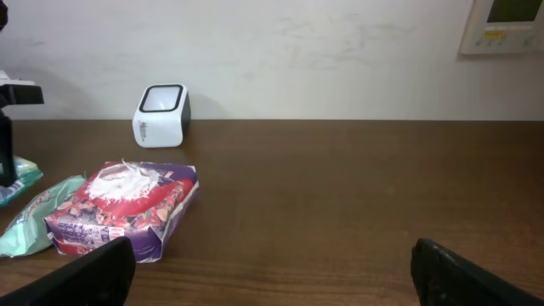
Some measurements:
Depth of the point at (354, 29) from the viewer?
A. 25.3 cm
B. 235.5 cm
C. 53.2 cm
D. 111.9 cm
C
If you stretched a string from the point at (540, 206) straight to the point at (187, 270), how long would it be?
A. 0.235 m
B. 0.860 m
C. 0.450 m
C
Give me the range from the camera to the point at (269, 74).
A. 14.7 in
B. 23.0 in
B
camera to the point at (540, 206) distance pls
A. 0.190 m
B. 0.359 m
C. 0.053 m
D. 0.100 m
B
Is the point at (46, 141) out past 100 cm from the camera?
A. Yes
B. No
B
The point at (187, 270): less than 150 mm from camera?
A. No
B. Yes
A
